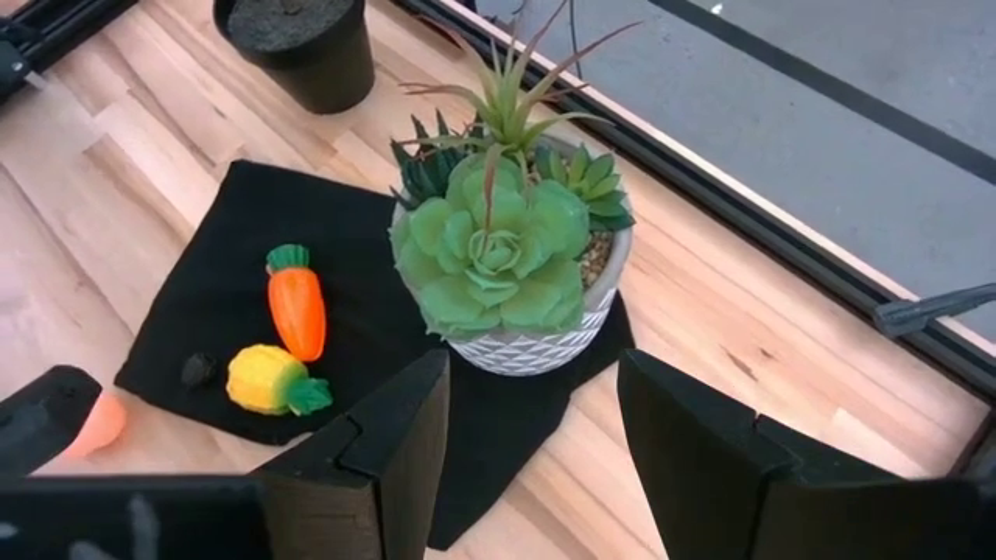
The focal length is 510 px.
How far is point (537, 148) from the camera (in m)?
0.276
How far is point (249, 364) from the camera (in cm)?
35.6
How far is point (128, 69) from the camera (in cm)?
53.8
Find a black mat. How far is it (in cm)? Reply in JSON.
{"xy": [204, 296], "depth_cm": 41.9}
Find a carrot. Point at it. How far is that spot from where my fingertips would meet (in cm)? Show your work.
Where the fingertips would meet: pixel (543, 371), depth ≈ 10.9 cm
Carrot: pixel (298, 313), depth ≈ 37.7 cm
Forward = object depth - fingertip depth = 37.7 - 10.9 = 26.8 cm
Right of the fingertips ≈ -15.7 cm
Down from the fingertips ≈ 0.3 cm
Distance = √(forward² + right² + down²) = √(26.8² + (-15.7)² + 0.3²) = 31.1 cm
